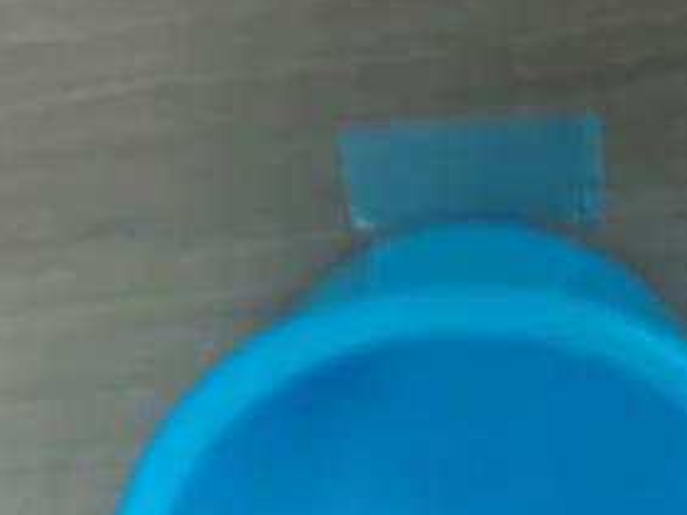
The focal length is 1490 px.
[request] Where would you grab the blue strip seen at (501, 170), its left or right side, to pull it out toward the nearest side edge of the image?
[reply] right
[request] Rotate the picture 90 degrees anticlockwise: which edge, bottom or top, is the blue strip now closer to?
[reply] top
